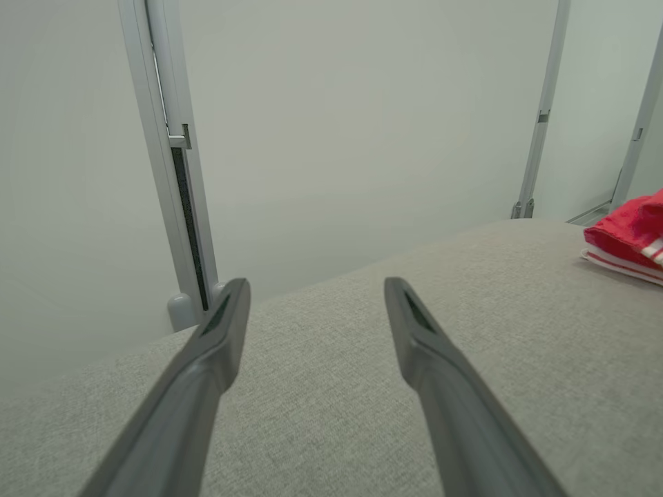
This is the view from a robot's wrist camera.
Depth-wise, of pixel <577, 85> and pixel <565, 390>, the nearer is pixel <565, 390>.
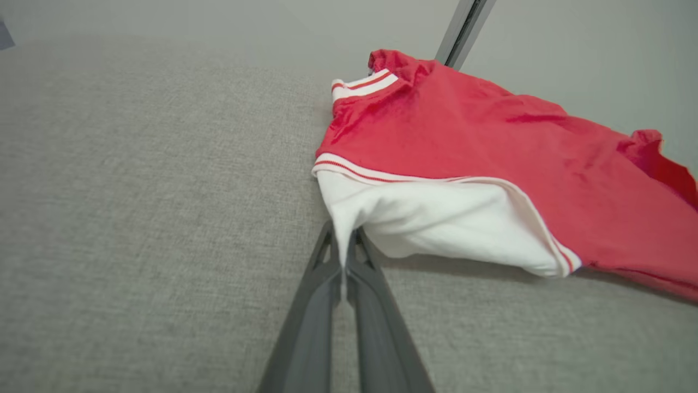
Depth-wise, of pixel <467, 351> and pixel <220, 360>, the nearer is pixel <220, 360>.
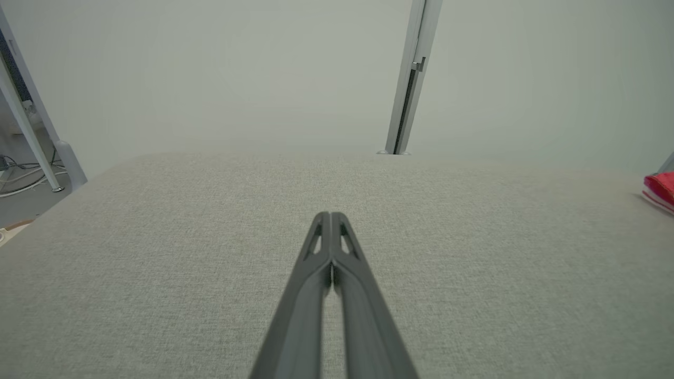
Depth-wise, of pixel <619, 217> and pixel <207, 255>, the nearer is pixel <207, 255>.
